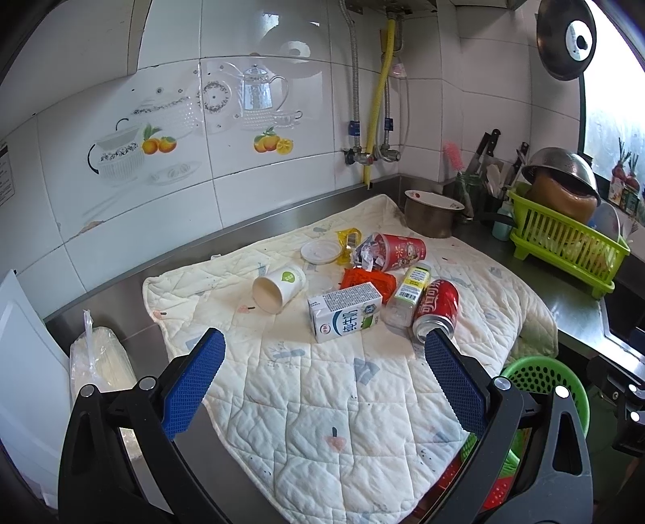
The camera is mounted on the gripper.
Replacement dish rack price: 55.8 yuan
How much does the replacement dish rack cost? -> 55.8 yuan
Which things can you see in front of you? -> I can see a paper cup, a white lid, a small box, a red can, a bottle, some packets, a quilted cloth, a metal pot and a green dish rack.
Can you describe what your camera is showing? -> A kitchen counter with a white quilted cloth holding a cup, a box, a can and other small items, with a tiled wall behind and my two blue-padded gripper fingers in front.
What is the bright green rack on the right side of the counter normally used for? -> Draining and drying dishes
Does the white lid located at (321, 252) lie beyond 300 millimetres of the camera? -> yes
